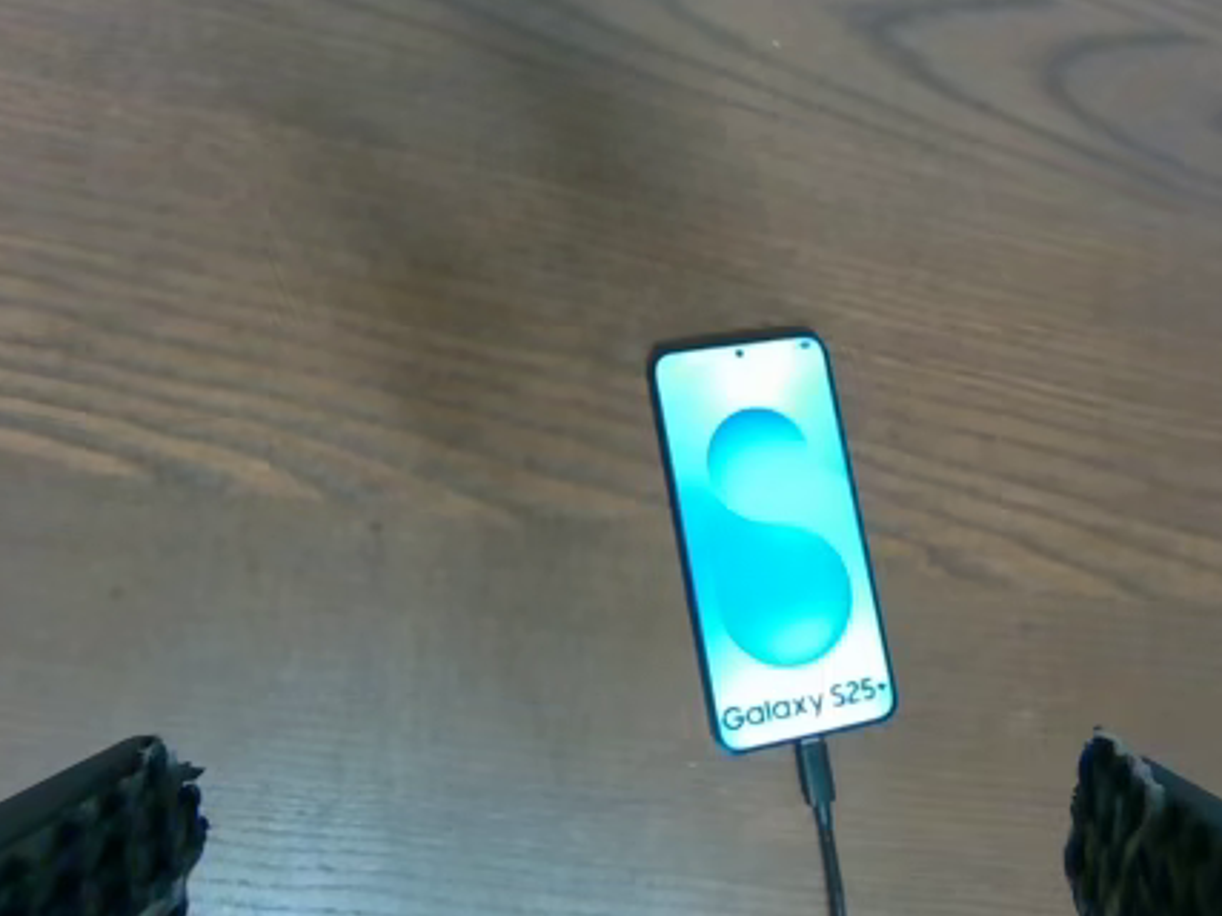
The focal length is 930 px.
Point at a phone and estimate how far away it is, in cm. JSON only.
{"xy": [797, 676], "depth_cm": 35.7}
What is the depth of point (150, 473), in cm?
32.6
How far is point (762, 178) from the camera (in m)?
0.397
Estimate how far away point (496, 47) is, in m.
0.379
